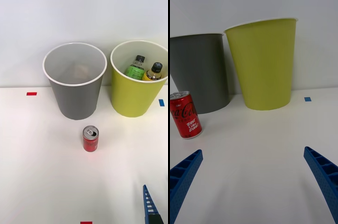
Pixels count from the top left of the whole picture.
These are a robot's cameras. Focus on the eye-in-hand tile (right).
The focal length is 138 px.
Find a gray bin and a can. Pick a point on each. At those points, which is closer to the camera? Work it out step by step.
Gray bin: pixel (203, 70), depth ≈ 39.4 cm
Can: pixel (185, 115), depth ≈ 30.1 cm
Compare the depths: 30.1 < 39.4
Answer: can
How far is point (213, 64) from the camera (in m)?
0.41
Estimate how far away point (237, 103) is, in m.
0.50
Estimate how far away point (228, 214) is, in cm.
16.8
